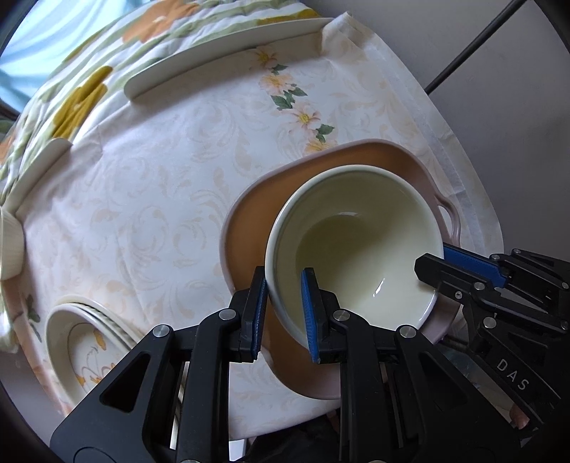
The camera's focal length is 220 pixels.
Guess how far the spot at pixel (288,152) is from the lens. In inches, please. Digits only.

7.3

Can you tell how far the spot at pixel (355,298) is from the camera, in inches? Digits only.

5.6

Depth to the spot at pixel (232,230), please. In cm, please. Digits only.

10.9

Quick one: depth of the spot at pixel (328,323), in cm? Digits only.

7.5

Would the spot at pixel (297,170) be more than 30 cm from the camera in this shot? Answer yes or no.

no

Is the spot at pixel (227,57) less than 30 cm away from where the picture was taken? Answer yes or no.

yes

